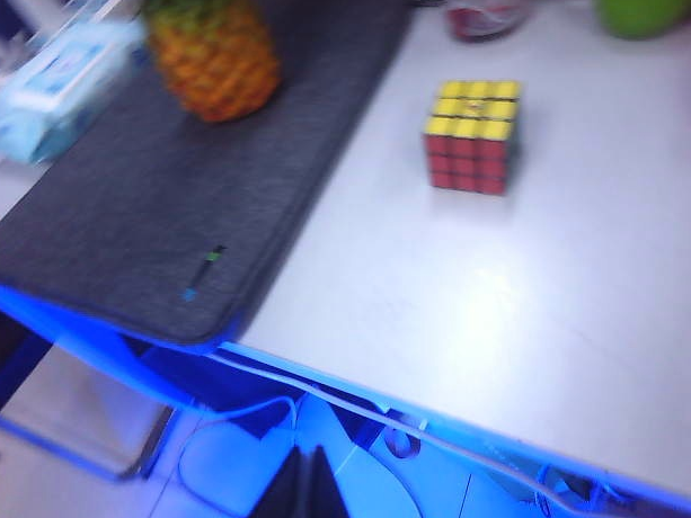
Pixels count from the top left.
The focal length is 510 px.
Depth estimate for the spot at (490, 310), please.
From where the picture was taken, the spot at (490, 310) is about 33.6 cm away.

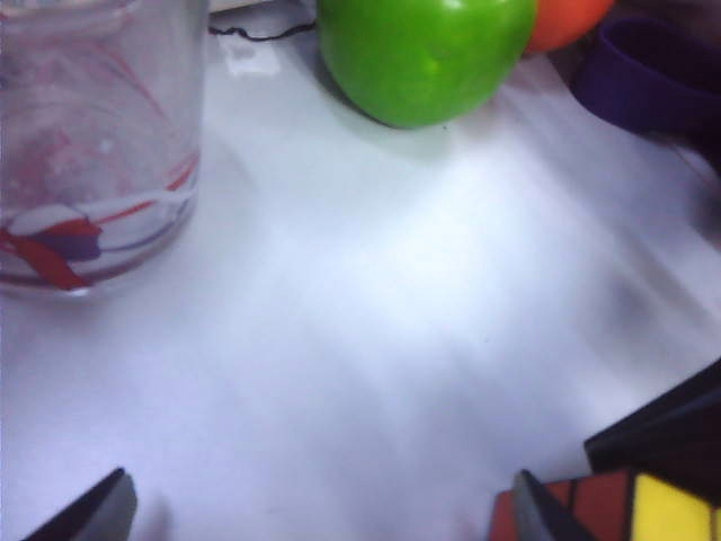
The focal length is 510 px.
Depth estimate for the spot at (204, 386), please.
From where the picture was taken, the spot at (204, 386) is about 13.7 cm away.

